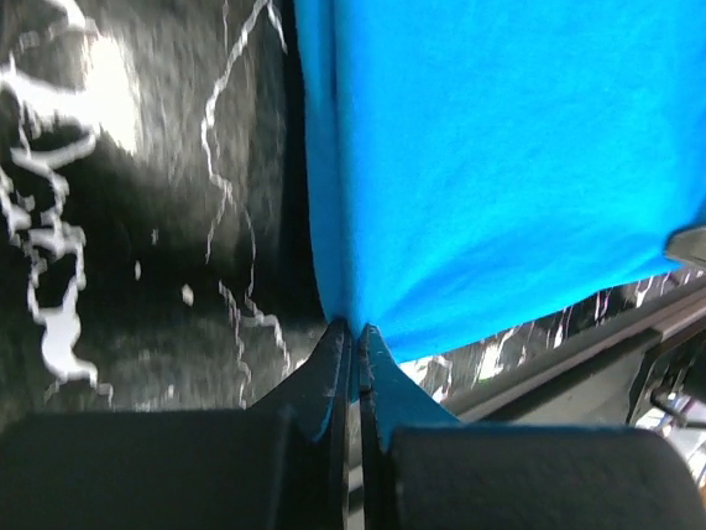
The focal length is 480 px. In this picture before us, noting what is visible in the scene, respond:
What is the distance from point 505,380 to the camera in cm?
26.2

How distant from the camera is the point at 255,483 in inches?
1.24

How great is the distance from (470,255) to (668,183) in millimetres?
127

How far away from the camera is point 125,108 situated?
0.348ft

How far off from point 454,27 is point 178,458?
0.146m

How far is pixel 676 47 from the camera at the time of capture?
0.205 meters

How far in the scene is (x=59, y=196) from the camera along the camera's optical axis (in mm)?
104

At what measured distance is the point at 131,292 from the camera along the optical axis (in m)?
0.121

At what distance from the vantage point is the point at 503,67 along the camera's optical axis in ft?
0.523

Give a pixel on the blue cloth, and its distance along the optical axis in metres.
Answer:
(510, 134), 0.170 metres

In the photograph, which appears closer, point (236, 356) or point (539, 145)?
point (236, 356)

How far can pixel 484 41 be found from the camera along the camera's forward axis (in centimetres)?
15.2

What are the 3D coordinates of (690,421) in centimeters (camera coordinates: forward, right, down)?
(46.1, 33.4, 15.5)

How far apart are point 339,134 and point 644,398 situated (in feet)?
1.309

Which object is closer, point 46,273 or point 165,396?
point 46,273

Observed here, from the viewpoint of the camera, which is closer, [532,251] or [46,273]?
[46,273]

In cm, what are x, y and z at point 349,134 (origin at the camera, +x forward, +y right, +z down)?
(13.2, -0.1, -3.6)
